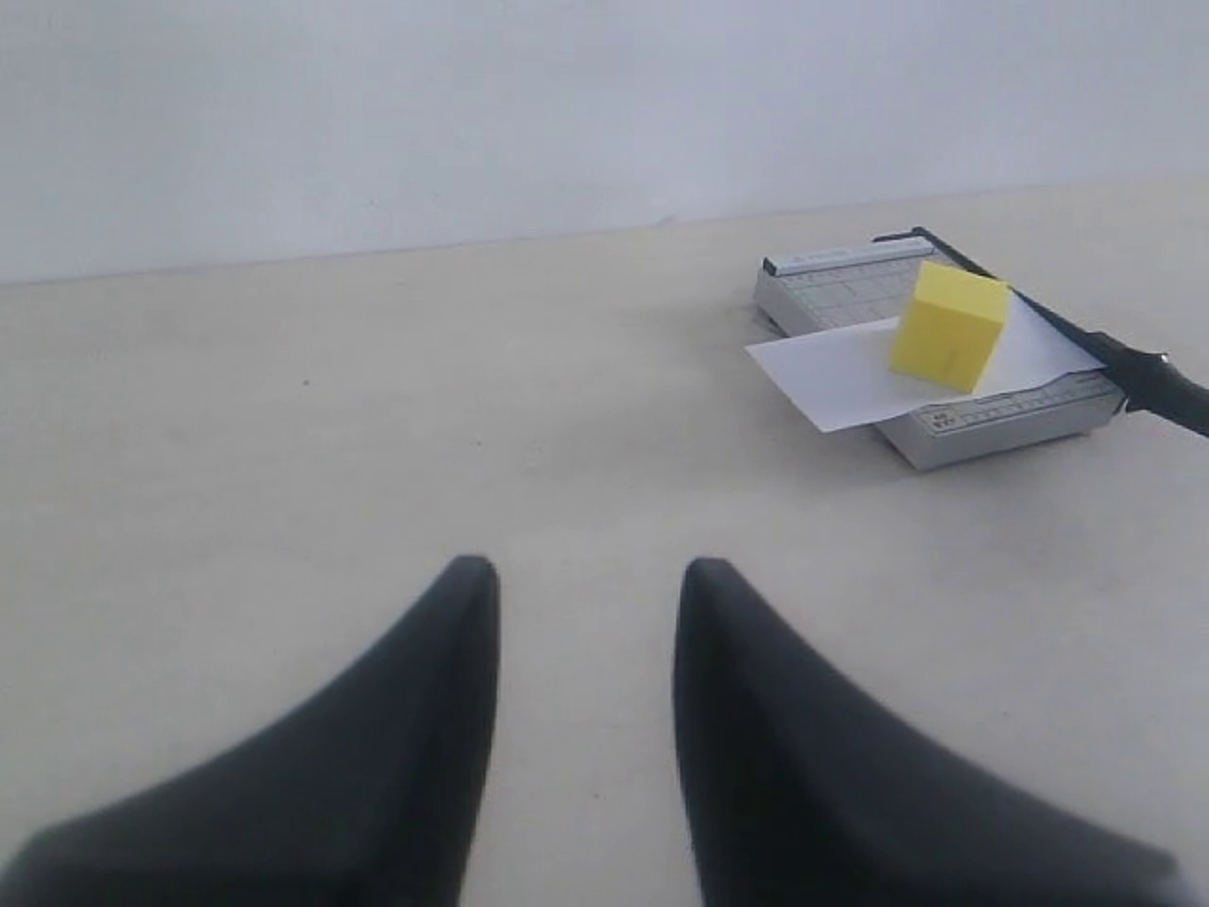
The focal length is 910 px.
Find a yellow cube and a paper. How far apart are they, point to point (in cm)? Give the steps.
Yellow cube: pixel (954, 320), depth ≈ 62.1 cm
Paper: pixel (834, 373), depth ≈ 65.1 cm
Gap across the image ≈ 8.1 cm
Depth gap = 65.1 - 62.1 = 3.0 cm
Distance = √(gap across the image² + depth gap²) = √(8.1² + 3.0²) = 8.6 cm
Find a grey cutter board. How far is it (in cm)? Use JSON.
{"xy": [820, 291], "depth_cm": 73.5}
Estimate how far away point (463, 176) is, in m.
0.758
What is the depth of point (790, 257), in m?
0.754
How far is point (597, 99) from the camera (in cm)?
76.2
